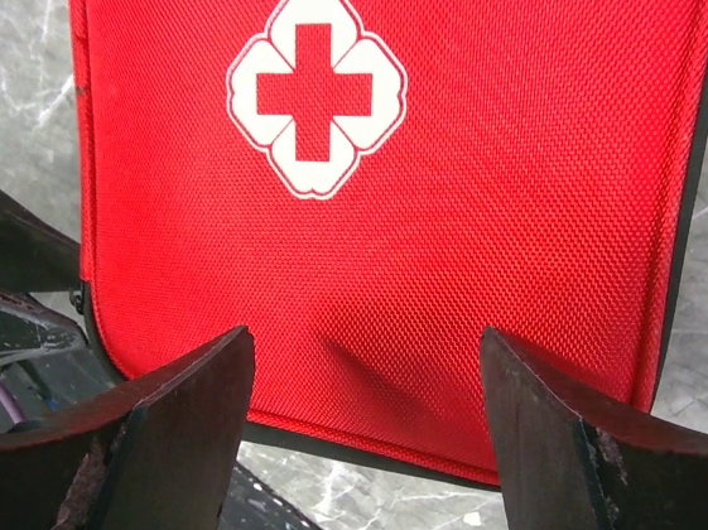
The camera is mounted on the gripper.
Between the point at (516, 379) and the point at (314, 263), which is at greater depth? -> The point at (314, 263)
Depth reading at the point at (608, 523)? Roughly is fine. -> 0.06 m
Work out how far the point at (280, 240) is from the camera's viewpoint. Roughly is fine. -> 0.18 m
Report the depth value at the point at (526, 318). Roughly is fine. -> 0.15 m
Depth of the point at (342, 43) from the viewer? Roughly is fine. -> 0.16 m
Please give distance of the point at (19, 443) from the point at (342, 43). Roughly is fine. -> 0.14 m
